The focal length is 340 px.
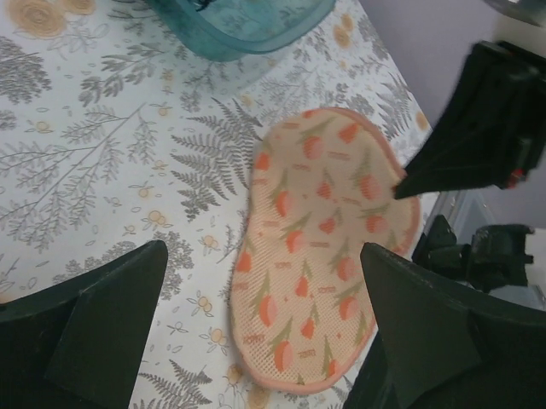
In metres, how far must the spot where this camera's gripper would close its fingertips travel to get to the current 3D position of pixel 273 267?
0.220

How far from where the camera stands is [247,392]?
339 millimetres

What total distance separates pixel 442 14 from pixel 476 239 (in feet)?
1.286

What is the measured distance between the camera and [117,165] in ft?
0.995

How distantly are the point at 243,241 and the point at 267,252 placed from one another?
0.029 metres

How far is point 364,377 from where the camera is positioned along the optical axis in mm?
440

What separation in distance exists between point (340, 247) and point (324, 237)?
0.021m

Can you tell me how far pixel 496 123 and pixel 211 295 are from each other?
284 millimetres

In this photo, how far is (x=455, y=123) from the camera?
259mm

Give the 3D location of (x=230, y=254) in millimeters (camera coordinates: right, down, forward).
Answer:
(-38, 49, 355)

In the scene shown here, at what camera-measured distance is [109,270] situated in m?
0.104

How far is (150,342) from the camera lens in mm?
293

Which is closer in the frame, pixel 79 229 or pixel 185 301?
pixel 79 229

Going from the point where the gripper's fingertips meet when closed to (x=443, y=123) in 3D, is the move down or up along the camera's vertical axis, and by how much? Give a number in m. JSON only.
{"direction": "up", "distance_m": 0.087}

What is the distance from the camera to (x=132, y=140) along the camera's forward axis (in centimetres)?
31.6

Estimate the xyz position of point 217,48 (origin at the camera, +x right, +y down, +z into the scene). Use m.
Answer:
(-0.048, -0.159, 0.332)

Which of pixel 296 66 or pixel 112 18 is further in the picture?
pixel 296 66

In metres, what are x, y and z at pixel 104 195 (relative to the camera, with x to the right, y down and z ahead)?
(-0.142, -0.011, 0.293)

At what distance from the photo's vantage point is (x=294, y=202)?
14.69 inches

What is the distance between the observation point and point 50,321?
0.070 m

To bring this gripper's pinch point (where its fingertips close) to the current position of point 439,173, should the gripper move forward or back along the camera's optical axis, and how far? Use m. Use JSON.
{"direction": "forward", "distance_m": 0.127}

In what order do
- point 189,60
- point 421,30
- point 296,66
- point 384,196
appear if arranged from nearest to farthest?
point 384,196
point 189,60
point 296,66
point 421,30

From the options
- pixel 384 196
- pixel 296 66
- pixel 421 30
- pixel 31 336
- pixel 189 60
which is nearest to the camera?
pixel 31 336

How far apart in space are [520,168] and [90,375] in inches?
11.98

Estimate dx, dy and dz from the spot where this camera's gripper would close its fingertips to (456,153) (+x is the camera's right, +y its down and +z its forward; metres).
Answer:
(0.152, -0.061, 0.113)

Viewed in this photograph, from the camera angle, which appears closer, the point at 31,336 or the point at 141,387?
the point at 31,336

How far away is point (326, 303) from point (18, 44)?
0.381 metres
